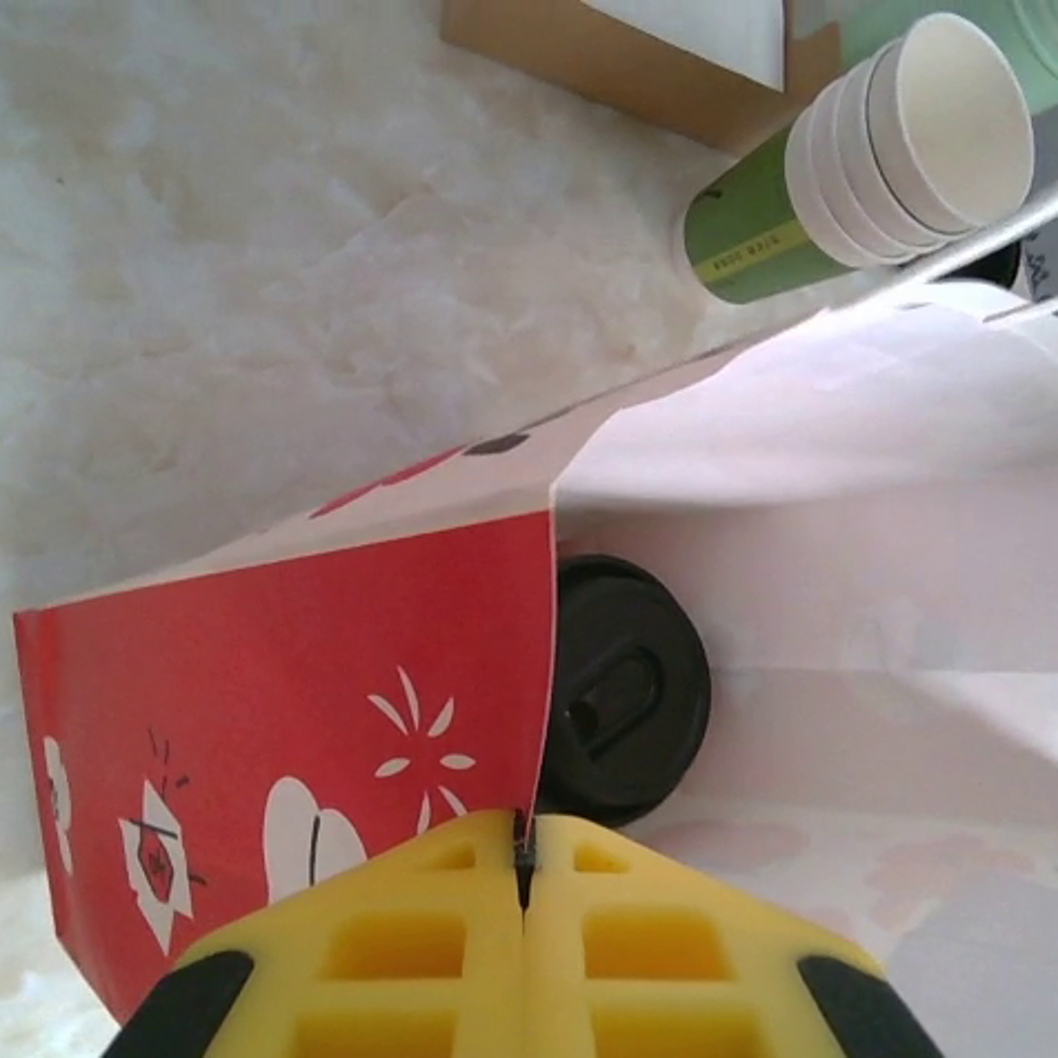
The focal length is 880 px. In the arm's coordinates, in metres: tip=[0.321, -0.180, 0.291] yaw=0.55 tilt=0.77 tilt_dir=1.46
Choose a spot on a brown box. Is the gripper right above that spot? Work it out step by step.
Brown box: at (561, 43)
Where the gripper would land: (421, 818)
Error right in the picture: about 0.158 m
Error up in the picture: about 0.310 m
Picture right, in the arm's axes = (cos(yaw), sin(yaw)) = (cos(0.55), sin(0.55)) = (0.853, 0.523)
Picture up, in the arm's axes = (-sin(yaw), cos(yaw)) = (-0.523, 0.853)
Move = error right * picture right + error up * picture up = 0.158 * (0.853, 0.523) + 0.310 * (-0.523, 0.853) = (-0.027, 0.347) m
New position = tip + move = (0.321, -0.180) + (-0.027, 0.347) = (0.294, 0.167) m
Length of the move = sqrt((-0.027)^2 + 0.347^2) = 0.348 m
Lined up (within 0.02 m)? 0.348 >= 0.02, so no
